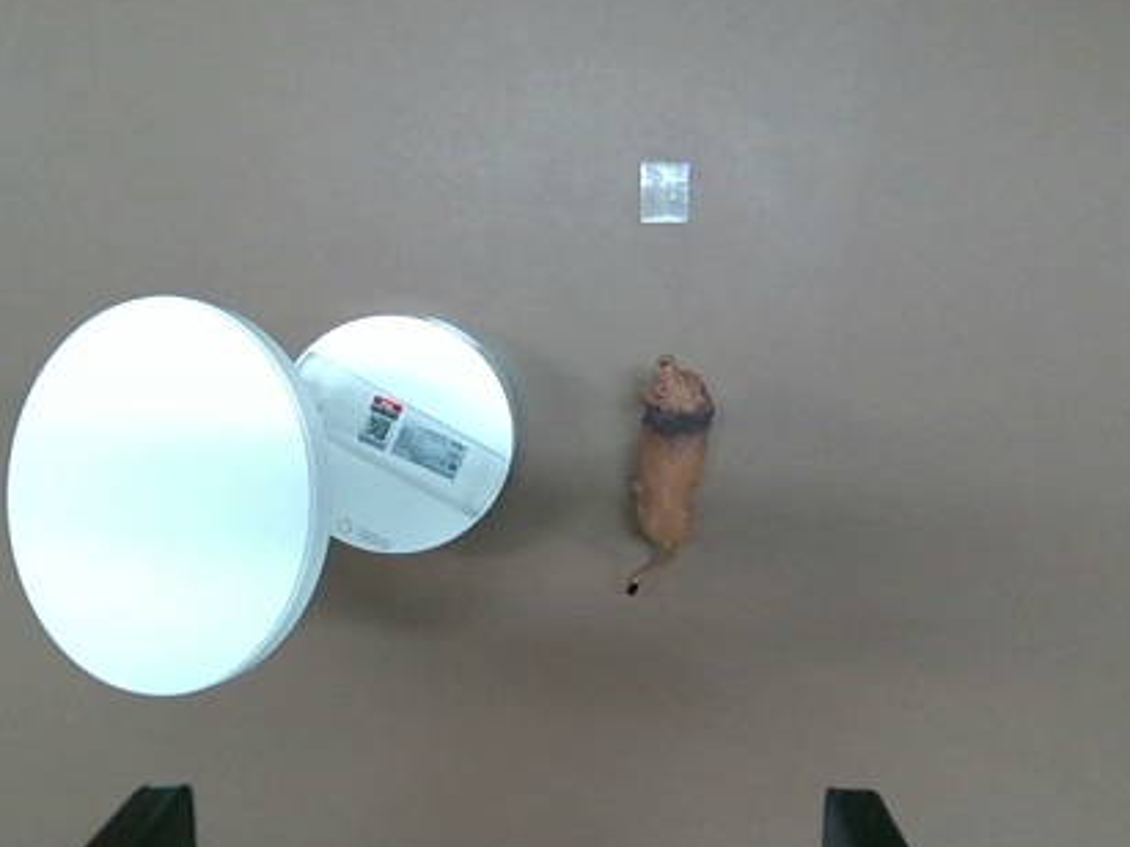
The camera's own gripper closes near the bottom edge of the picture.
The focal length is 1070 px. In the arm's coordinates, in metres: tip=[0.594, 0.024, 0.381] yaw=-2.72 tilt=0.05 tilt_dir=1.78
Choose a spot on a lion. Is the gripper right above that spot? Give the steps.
Lion: pixel (669, 474)
Spot straight below the gripper: (569, 425)
Offset right in the image ~ 0.047 m
Offset up in the image ~ -0.015 m
Image right, in the arm's axes = (cos(yaw), sin(yaw)) = (cos(-2.72), sin(-2.72)) = (-0.912, -0.409)
Image up, in the arm's axes = (-sin(yaw), cos(yaw)) = (0.409, -0.912)
Move = offset right * image right + offset up * image up = 0.047 * (-0.912, -0.409) + (-0.015) * (0.409, -0.912) = (-0.049, -0.006) m
Goal = tip + move = (0.594, 0.024) + (-0.049, -0.006) = (0.545, 0.018) m
Distance to move = sqrt((-0.049)**2 + (-0.006)**2) = 0.049 m
Lined up (within 0.02 m)? 0.049 >= 0.02, so no
